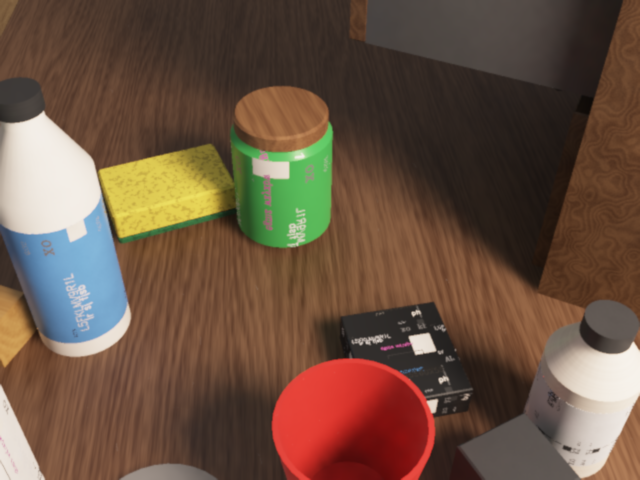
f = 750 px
Input: Tell me how far into the scene the sponge near (167,192) sits, measured from the camera.
Output: 64.8 cm
Input: farther from camera: the box near (411,352) than point (6,144)?
Output: Yes
Input: What's the distance between point (552,290) and the box near (411,352)?
Output: 14.6 cm
Input: Out of the bottle near (57,228) and the jar near (282,165), which one is the farther away?
Output: The jar
Input: I need to know which of point (552,290) and point (495,473) is farther from the camera.
Output: Point (552,290)
Input: quick q: point (112,151) farther from cam than point (325,112)?
Output: Yes
